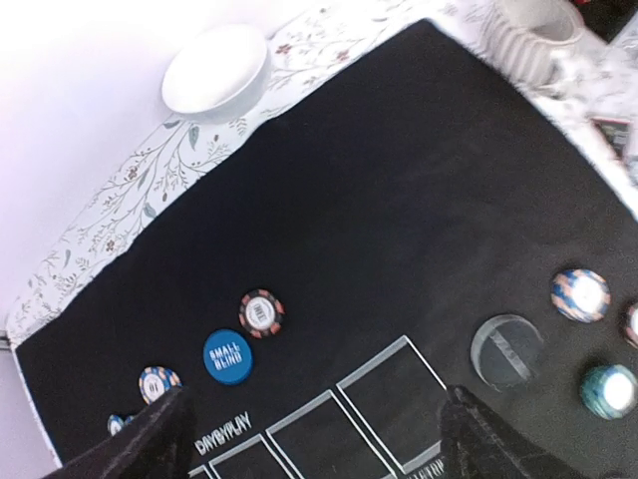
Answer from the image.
The depth of point column 101, row 301 is 33.6 centimetres.
Point column 435, row 363 has a depth from the camera of 24.9 centimetres.
Seen from the camera, point column 439, row 124 lies at a depth of 29.6 centimetres.
